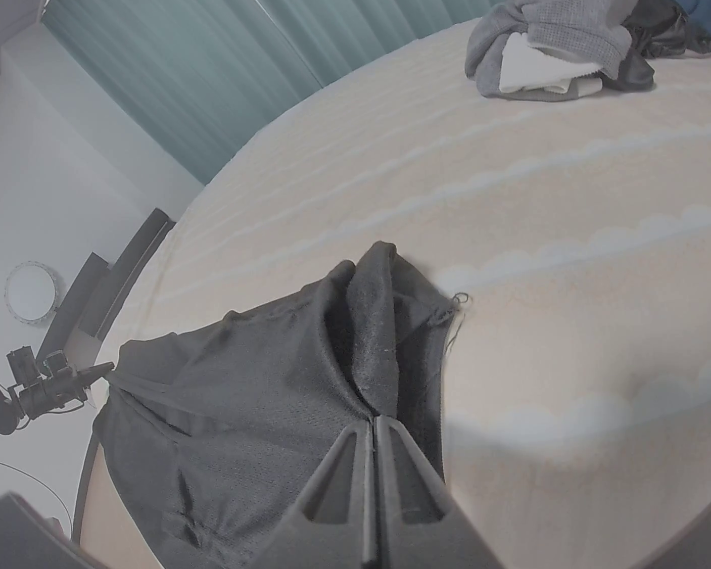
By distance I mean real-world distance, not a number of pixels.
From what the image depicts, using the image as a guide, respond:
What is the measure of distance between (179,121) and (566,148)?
249.2 centimetres

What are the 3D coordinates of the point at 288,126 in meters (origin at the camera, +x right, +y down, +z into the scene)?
(-0.223, -0.518, 0.773)

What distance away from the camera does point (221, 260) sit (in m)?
0.36

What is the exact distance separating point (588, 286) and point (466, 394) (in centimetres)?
7.6

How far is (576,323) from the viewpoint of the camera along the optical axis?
91mm

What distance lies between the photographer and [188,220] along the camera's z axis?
0.81 metres

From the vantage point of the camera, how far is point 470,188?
0.17 m

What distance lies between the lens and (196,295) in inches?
13.58

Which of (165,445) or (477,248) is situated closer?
(477,248)

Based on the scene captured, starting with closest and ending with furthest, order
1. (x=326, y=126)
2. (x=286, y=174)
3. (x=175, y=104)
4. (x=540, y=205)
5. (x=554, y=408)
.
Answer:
(x=554, y=408) → (x=540, y=205) → (x=286, y=174) → (x=326, y=126) → (x=175, y=104)

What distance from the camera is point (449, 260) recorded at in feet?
0.48

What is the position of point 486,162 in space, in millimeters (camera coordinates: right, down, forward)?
(99, -92, 174)

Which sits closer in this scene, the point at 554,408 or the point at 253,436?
the point at 554,408

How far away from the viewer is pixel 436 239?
161mm

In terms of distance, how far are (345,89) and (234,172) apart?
0.45 meters

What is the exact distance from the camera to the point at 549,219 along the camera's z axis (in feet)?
0.40

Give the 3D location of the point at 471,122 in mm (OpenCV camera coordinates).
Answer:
(111, -158, 215)

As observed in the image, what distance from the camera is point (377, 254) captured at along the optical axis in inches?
5.91

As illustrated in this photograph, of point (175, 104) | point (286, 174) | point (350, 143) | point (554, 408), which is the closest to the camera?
point (554, 408)

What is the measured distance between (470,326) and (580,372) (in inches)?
2.11

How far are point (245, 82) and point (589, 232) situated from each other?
1.92m

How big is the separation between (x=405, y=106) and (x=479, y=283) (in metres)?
0.32

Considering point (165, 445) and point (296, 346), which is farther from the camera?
point (165, 445)
